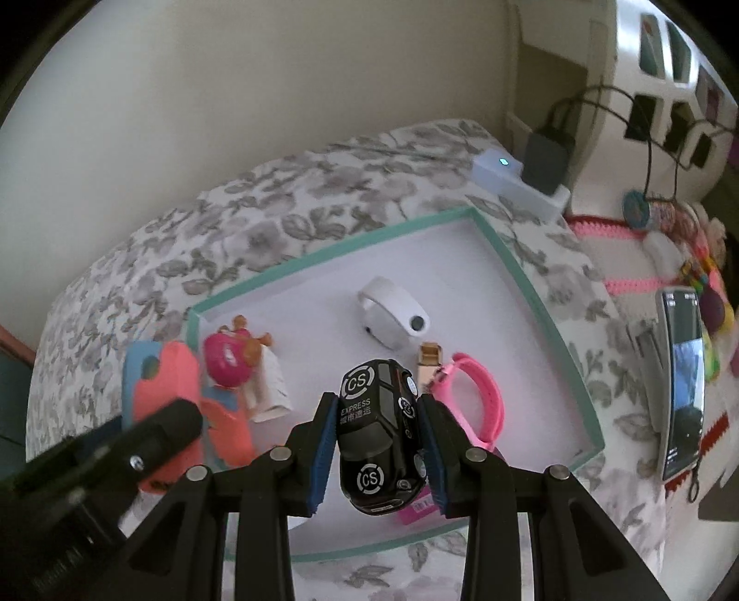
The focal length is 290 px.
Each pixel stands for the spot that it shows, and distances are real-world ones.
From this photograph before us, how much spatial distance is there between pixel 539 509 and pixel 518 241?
9.98 inches

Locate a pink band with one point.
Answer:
[475, 407]

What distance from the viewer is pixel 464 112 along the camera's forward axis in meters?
0.39

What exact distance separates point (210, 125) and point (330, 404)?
0.51 metres

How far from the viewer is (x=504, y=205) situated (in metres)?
0.27

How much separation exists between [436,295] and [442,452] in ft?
0.55

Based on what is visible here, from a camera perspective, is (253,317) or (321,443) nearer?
(321,443)

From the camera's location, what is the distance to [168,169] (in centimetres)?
37.0

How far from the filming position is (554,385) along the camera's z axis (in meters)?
0.18

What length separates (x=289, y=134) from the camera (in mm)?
389

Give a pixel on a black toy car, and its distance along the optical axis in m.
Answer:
[381,439], 0.096 m

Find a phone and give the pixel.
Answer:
(681,378)

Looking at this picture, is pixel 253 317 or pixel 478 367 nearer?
pixel 478 367

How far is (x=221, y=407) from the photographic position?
6.32 inches

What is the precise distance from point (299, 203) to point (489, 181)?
232 millimetres

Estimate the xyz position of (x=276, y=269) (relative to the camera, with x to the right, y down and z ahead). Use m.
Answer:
(-0.088, -0.051, 0.241)

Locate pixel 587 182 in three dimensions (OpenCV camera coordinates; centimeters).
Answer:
(24.5, -16.5, 22.8)

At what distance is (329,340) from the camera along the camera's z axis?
0.760ft

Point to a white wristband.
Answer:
(392, 319)

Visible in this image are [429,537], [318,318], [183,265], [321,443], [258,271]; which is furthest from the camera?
[183,265]

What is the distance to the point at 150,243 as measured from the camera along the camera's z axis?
0.38 m
